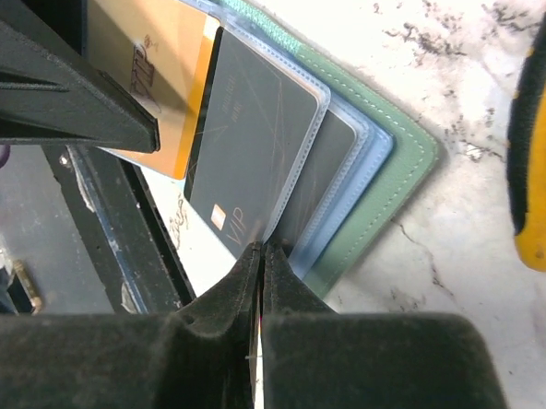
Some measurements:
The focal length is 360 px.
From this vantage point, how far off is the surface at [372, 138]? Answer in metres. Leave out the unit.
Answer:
0.109
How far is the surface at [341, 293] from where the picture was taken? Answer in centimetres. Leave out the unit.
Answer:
15.0
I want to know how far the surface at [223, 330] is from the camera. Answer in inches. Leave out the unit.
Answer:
2.5
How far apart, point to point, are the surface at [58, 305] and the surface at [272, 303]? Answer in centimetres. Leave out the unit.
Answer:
49.9
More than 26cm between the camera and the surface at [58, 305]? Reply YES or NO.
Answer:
YES.
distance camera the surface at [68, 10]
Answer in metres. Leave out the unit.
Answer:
0.148
